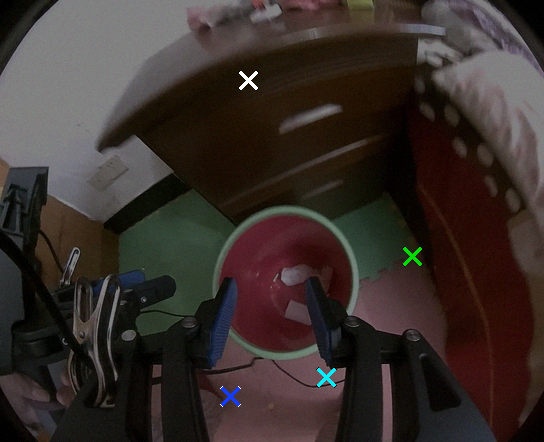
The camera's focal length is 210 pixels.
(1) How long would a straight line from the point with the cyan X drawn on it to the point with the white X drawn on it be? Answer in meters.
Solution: ~0.681 m
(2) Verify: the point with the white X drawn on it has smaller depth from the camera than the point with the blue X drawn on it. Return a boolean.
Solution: True
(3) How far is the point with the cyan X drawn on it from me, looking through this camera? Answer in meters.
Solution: ~0.481 m
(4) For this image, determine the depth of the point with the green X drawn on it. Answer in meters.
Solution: ~0.488 m
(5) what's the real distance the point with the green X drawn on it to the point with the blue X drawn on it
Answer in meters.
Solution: ~0.712 m
